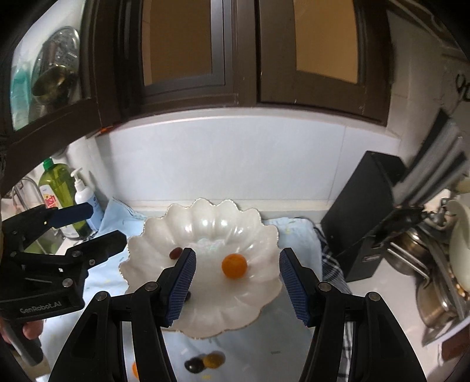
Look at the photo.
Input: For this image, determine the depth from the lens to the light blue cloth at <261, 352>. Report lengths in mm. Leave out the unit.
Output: 193
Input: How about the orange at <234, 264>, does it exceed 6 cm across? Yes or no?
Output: No.
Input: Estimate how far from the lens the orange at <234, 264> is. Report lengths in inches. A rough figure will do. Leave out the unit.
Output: 11
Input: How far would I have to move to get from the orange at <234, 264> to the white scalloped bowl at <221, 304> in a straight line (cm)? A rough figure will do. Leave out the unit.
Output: 7
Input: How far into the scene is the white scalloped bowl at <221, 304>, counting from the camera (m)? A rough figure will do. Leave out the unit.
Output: 0.26
